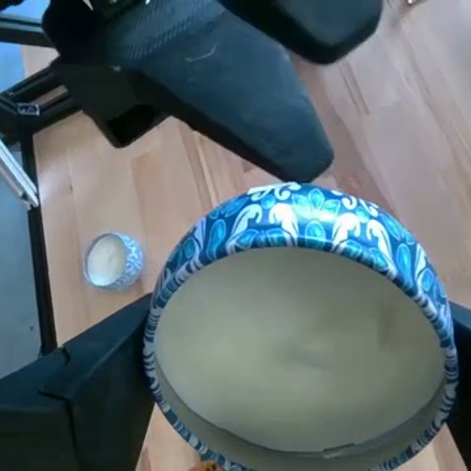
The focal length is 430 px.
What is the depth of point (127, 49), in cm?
11.5
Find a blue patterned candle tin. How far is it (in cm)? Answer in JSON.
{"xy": [304, 326], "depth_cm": 9.4}
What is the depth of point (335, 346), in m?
0.095
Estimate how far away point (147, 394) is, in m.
0.089
